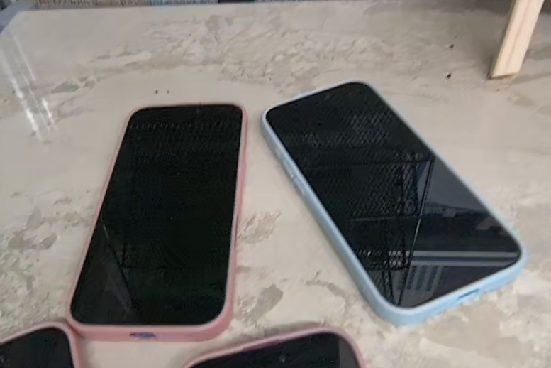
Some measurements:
will need to grip the pink-cased phone @ (164, 217), how wide is it
A rough figure will do.
~71 millimetres
What is the depth value of the blue-cased phone @ (393, 202)? A rough figure will do.
~232 millimetres
